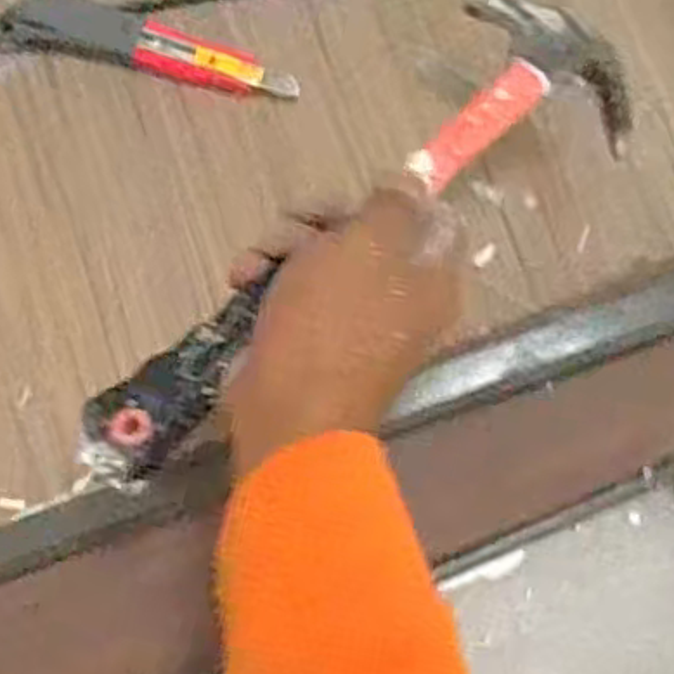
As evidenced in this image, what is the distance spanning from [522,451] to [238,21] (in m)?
0.271

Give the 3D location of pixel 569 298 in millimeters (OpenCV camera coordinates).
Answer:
(115, -19, 518)

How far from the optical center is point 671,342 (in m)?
0.500

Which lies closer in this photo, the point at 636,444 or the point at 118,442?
the point at 118,442

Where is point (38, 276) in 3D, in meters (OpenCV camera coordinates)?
(-0.149, -0.030, 0.515)

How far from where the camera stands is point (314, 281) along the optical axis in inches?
13.92

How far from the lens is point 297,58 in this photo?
1.799 ft

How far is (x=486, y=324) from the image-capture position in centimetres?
51.2

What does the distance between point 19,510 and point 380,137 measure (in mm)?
259

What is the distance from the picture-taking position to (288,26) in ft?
1.816

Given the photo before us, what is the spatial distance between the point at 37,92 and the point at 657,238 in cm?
32.6

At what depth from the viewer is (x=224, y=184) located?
531 mm

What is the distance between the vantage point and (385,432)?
0.489 m

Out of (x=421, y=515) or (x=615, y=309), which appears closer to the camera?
(x=615, y=309)

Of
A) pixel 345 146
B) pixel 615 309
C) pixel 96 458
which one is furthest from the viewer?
pixel 345 146

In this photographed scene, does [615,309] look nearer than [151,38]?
Yes

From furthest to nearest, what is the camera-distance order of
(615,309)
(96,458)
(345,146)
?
(345,146), (615,309), (96,458)

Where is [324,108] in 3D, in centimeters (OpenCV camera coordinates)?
(-0.6, -11.9, 54.3)

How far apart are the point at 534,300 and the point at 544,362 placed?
0.141 feet

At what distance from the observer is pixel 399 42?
1.812 ft

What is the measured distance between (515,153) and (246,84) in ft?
0.468

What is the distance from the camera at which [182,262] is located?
52.0 centimetres

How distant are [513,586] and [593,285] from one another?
154 mm
